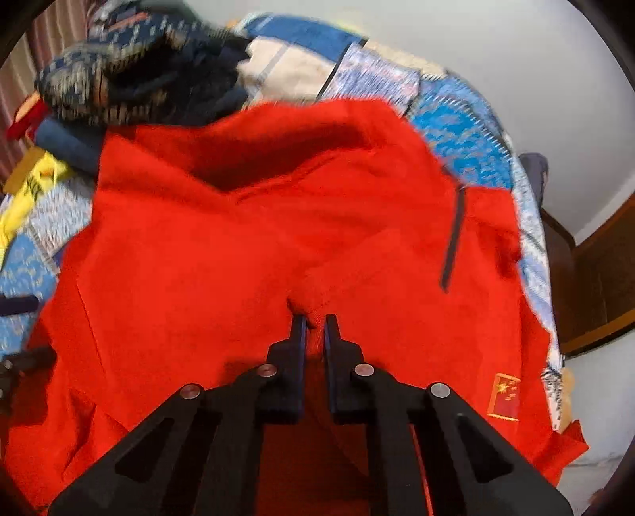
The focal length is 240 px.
(1) Say which is nearer to the lens: the spot at pixel x=445, y=247 or the spot at pixel x=189, y=223.
Solution: The spot at pixel x=189, y=223.
(2) Estimate how far the spot at pixel x=270, y=321 lies from the spot at pixel x=447, y=403 in the physical scene. In inches, please.
Solution: Approximately 3.6 inches.
(3) Straight-line distance, the spot at pixel x=418, y=225 to the spot at pixel x=445, y=247? In inches, please.
Solution: Approximately 1.2 inches.
(4) From the camera's point of view, is the spot at pixel x=151, y=395 or the spot at pixel x=447, y=403 farther away?
Solution: The spot at pixel x=151, y=395.
(5) the depth at the spot at pixel x=418, y=225? In inches, please.
Solution: Approximately 7.0 inches.
(6) From where this photo was taken, how far away is the spot at pixel x=258, y=327? In inches, please.
Solution: Approximately 4.7 inches.
(7) What's the depth of the spot at pixel x=270, y=321 in this frame? In inches, please.
Solution: Approximately 4.8 inches.
(8) Find the distance between the spot at pixel x=258, y=327 and the spot at pixel x=151, y=395. In inches, please.
Solution: Approximately 2.7 inches.
